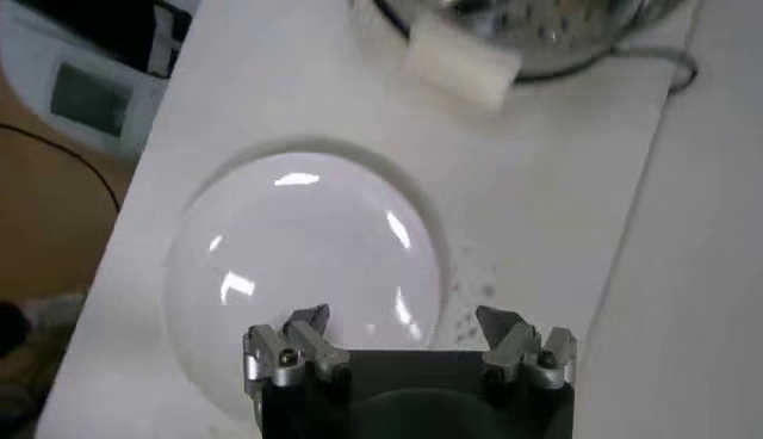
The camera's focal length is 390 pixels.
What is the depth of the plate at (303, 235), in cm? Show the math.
Real size: about 30.9 cm
Edges: (165, 323), (422, 220)
Apparent size = sqrt((422 - 165)^2 + (323 - 220)^2) = 277 px
Depth = focal length * real size / apparent size = 390 * 30.9 / 277 = 43.5 cm
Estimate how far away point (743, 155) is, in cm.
52.3
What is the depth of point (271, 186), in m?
0.448
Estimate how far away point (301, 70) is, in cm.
46.6
